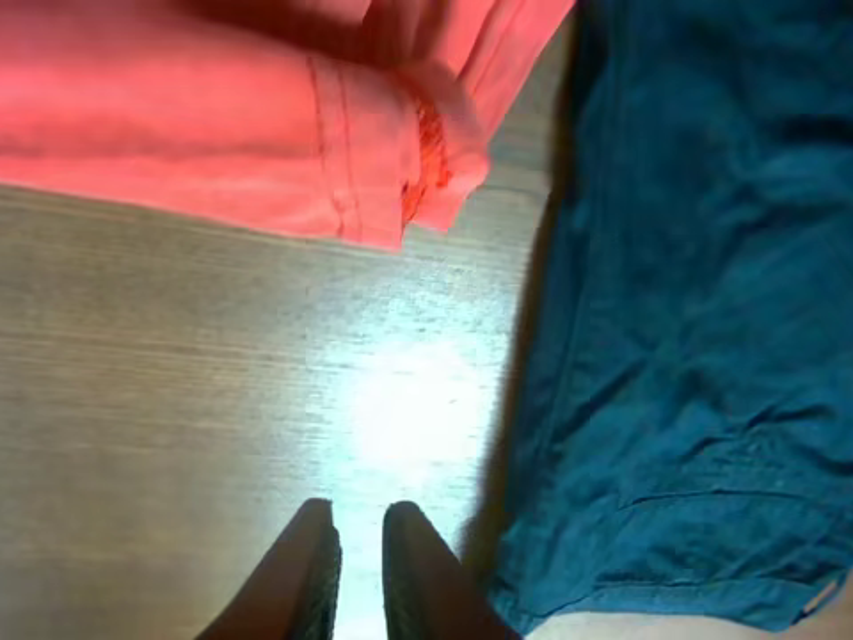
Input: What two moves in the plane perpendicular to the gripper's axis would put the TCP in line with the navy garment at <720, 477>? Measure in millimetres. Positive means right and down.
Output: [170, 109]
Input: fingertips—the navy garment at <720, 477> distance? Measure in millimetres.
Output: 247
